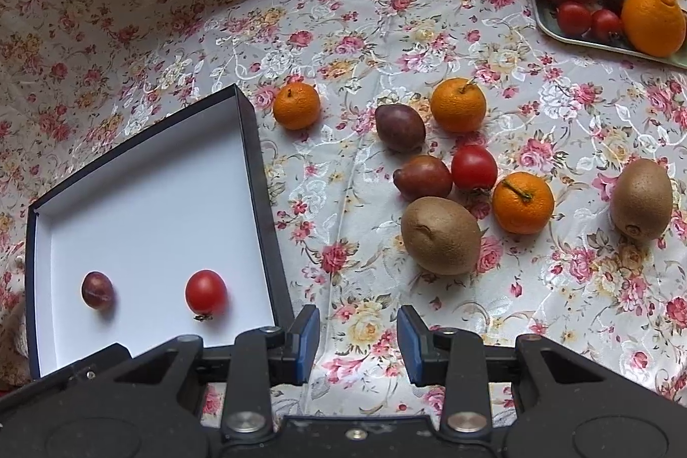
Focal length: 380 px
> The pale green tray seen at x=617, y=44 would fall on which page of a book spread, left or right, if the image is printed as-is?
right
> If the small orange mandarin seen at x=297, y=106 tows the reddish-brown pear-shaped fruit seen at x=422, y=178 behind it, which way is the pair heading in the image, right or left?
left
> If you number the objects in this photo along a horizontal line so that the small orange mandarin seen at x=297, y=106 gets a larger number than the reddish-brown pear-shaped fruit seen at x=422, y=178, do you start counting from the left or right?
right
